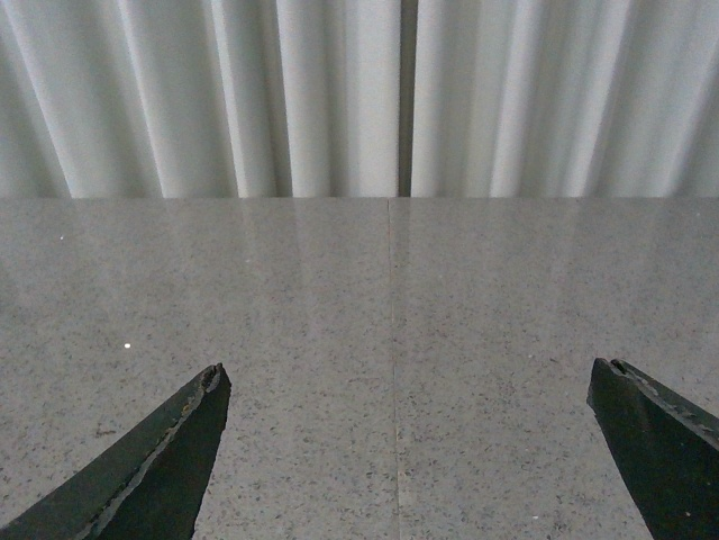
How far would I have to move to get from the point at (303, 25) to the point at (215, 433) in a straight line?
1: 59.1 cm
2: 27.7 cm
1
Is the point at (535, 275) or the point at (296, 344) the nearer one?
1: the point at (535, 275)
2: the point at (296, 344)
2
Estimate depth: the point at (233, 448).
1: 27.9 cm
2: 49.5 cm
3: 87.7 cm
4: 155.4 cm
1
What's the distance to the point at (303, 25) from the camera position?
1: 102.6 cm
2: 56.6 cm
2
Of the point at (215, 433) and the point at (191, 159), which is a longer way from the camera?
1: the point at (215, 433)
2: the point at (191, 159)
2
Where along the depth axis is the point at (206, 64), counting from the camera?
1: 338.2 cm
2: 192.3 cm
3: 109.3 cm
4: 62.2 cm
4
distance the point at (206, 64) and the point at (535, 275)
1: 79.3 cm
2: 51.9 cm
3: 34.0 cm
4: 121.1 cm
2
